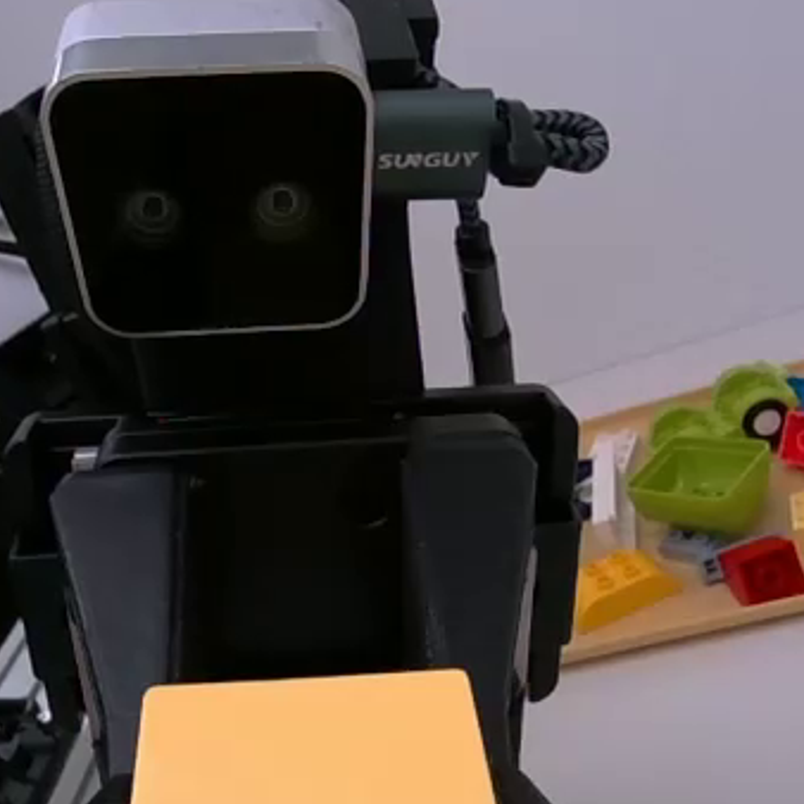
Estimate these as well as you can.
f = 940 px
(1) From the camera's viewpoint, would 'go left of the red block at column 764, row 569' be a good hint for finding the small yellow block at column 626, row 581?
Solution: yes
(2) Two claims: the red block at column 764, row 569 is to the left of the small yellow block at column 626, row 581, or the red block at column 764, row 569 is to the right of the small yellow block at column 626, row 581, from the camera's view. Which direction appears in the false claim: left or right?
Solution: left
